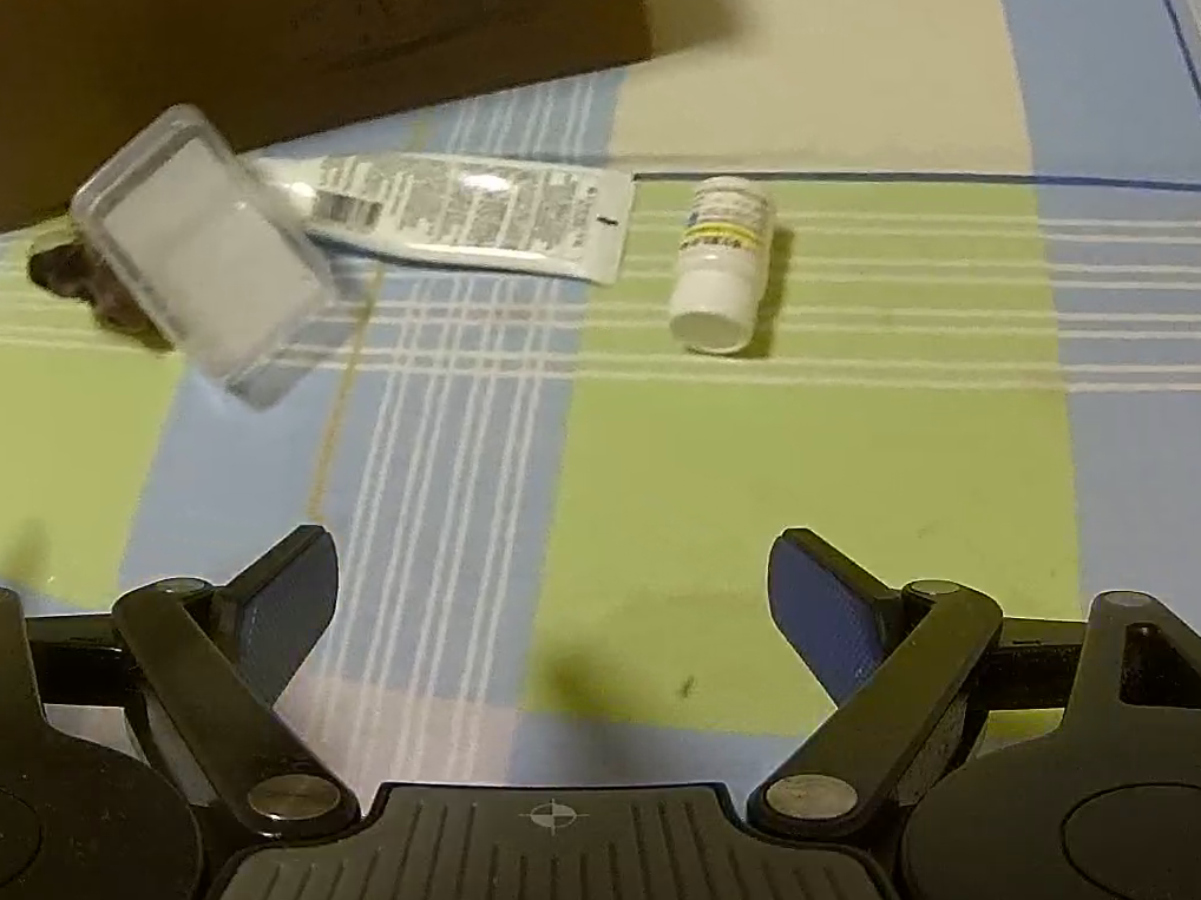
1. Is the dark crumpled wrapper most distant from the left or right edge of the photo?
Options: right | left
right
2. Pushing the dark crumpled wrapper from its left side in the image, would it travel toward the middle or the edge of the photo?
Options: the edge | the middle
the middle
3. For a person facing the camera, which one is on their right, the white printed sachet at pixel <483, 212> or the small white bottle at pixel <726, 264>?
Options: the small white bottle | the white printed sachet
the white printed sachet
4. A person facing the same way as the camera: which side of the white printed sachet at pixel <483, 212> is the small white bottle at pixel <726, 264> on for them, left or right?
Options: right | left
right
